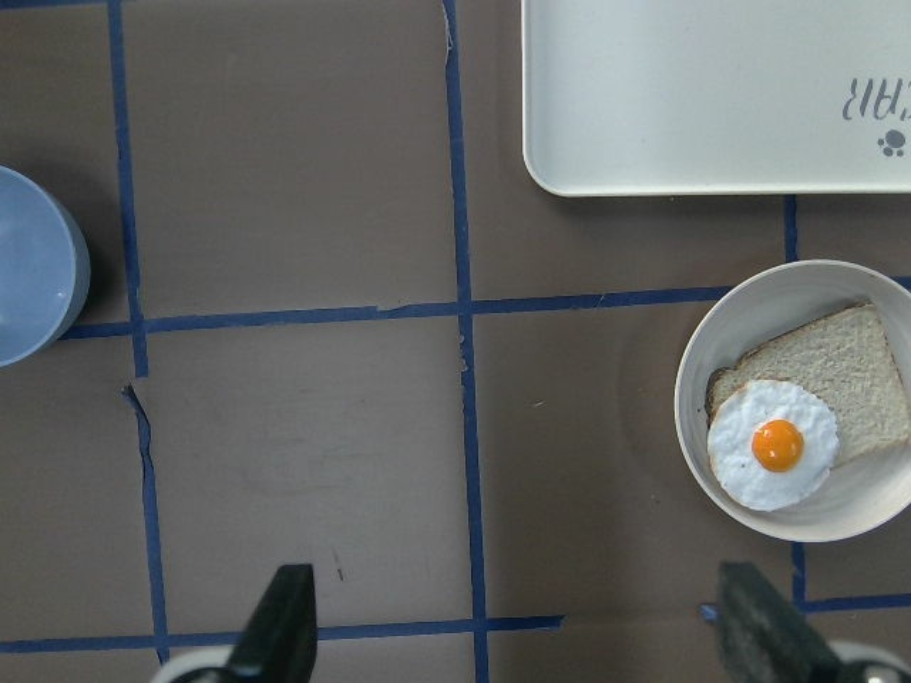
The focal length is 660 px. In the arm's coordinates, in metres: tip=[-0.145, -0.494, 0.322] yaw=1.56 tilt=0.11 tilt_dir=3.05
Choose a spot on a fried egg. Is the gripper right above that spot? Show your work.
Fried egg: pixel (773, 433)
Spot straight below the gripper: (476, 418)
Error right in the image ≈ 0.205 m
Error up in the image ≈ -0.011 m
Image right, in the arm's axes = (cos(yaw), sin(yaw)) = (cos(1.56), sin(1.56)) = (0.011, 1.000)
Image up, in the arm's axes = (-sin(yaw), cos(yaw)) = (-1.000, 0.011)
Move = error right × image right + error up × image up = 0.205 × (0.011, 1.000) + (-0.011) × (-1.000, 0.011) = (0.013, 0.205) m
Goal = tip + move = (-0.145, -0.494) + (0.013, 0.205) = (-0.132, -0.289) m
Distance to move = √(0.013² + 0.205²) = 0.205 m
Lined up (within 0.02 m)? 0.205 ≥ 0.02, so no
